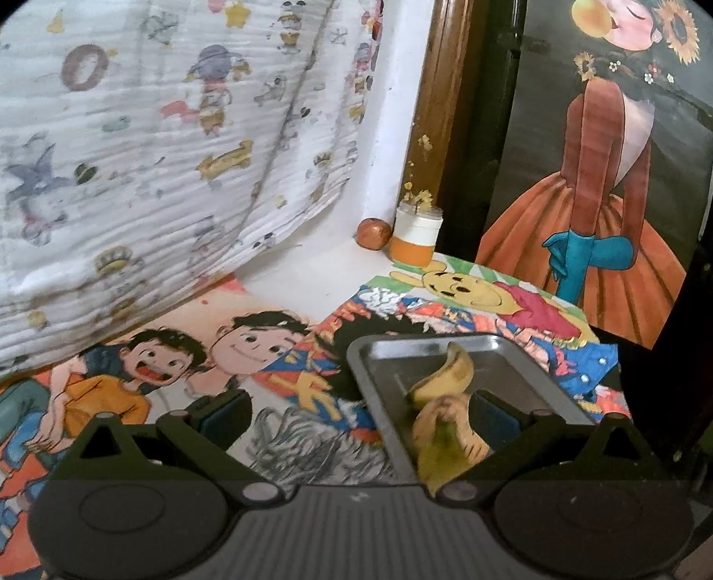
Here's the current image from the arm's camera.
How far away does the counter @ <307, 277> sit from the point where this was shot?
Approx. 0.478 meters.
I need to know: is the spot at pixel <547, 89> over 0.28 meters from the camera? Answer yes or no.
Yes.
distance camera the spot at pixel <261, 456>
Approx. 0.191 meters.
